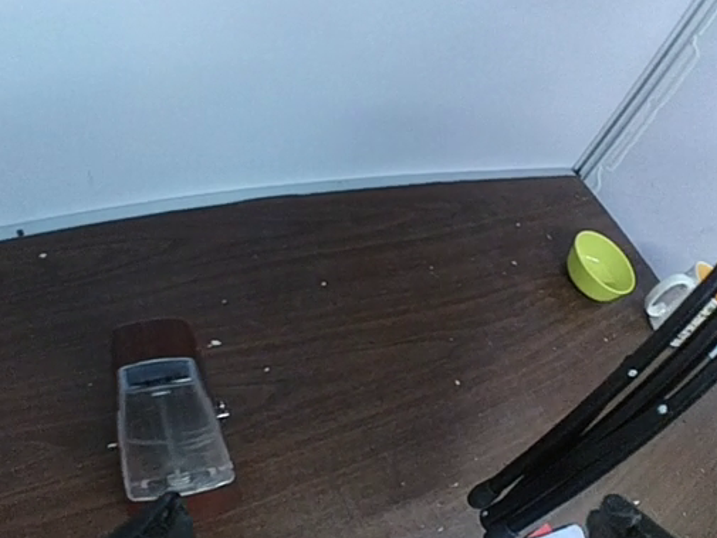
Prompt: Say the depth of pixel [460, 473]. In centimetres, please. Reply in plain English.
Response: The distance between the lens and pixel [460, 473] is 42.6 centimeters.

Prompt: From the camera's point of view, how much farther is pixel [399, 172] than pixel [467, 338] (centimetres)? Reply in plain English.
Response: Pixel [399, 172] sits deeper in the scene than pixel [467, 338], by 15.8 centimeters.

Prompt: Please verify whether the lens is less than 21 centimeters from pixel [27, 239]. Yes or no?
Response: no

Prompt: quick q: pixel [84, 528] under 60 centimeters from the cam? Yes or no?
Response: yes

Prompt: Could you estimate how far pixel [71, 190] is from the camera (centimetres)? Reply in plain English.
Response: Pixel [71, 190] appears at a camera distance of 46.2 centimeters.

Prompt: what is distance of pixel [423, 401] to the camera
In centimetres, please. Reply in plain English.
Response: In camera coordinates, pixel [423, 401] has a depth of 46.5 centimeters.

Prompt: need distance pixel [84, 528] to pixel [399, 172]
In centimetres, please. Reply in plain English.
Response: The 3D distance between pixel [84, 528] and pixel [399, 172] comes to 59.2 centimeters.

